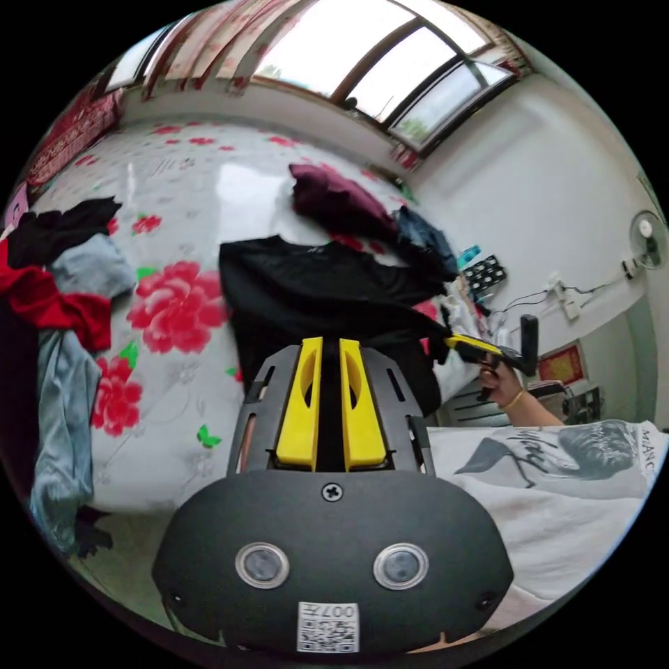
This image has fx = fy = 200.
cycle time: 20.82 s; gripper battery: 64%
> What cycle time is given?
20.82 s
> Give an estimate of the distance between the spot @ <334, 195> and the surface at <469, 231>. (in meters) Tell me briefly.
Best guess: 1.492 m.
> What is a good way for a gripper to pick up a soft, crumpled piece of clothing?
Pinch a fold and lift gently.
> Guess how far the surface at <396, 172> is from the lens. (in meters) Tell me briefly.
The depth is 1.635 m.
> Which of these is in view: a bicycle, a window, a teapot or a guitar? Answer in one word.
Window
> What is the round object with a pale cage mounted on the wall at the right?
It is a small electric fan.
